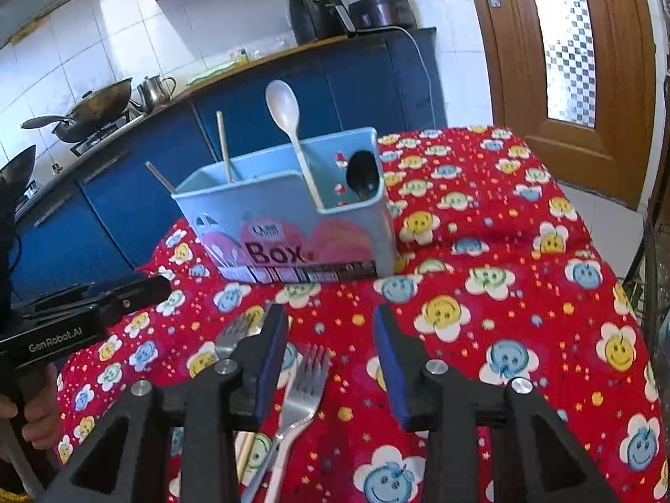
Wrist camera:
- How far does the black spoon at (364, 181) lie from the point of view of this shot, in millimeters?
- 241 millimeters
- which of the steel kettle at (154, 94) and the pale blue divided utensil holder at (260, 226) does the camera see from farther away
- the steel kettle
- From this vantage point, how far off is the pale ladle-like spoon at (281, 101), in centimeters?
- 24.9 centimeters
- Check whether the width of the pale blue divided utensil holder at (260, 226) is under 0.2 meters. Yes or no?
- yes
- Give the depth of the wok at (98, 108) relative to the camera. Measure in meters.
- 0.607 meters
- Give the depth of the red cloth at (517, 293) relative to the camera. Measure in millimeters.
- 181 millimeters
